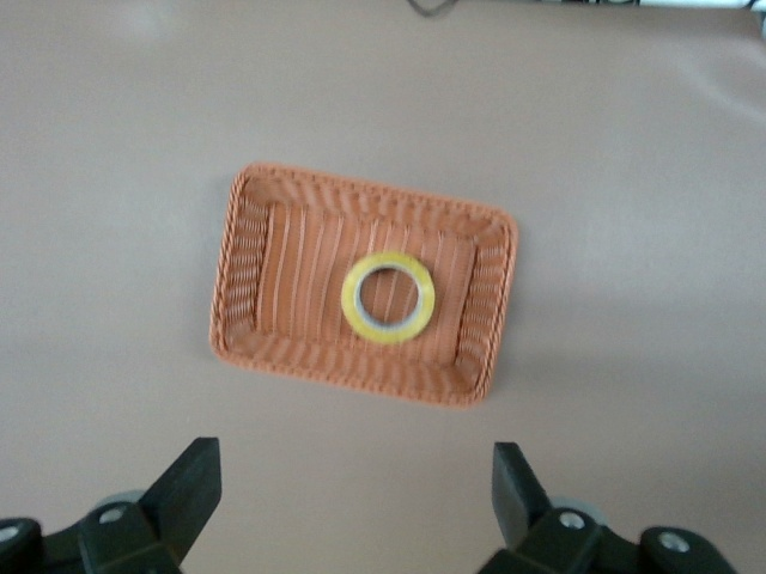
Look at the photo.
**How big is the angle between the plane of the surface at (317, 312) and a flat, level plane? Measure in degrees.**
2

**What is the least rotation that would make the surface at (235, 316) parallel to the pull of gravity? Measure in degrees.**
24

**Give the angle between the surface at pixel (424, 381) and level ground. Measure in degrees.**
63

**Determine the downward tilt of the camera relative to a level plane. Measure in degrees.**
87

